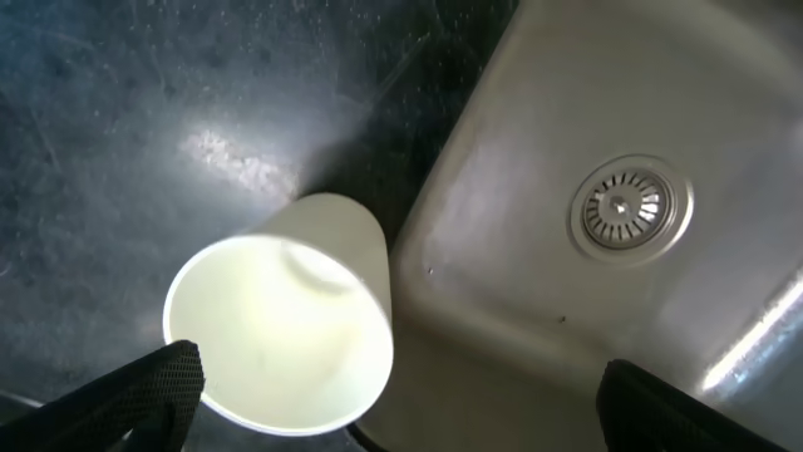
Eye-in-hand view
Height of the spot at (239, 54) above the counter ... 0 millimetres
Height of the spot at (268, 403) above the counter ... 76 millimetres
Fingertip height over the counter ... 114 millimetres
